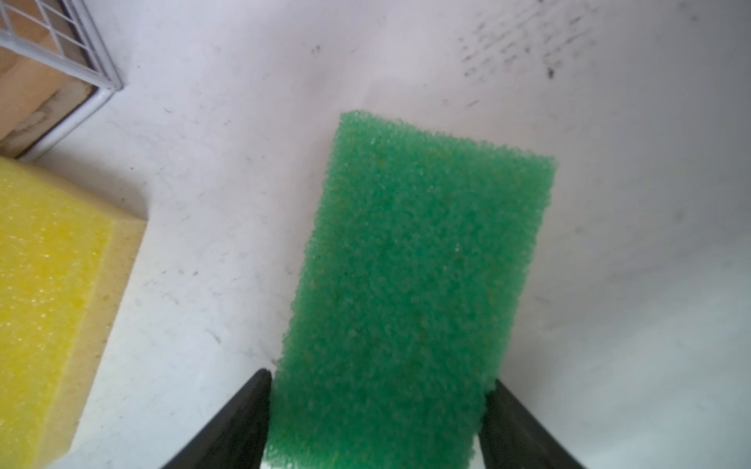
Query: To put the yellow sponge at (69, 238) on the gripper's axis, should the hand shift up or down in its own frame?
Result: Up.
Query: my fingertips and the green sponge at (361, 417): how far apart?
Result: Approx. 1.9 centimetres.
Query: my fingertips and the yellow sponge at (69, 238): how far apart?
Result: Approx. 12.6 centimetres.
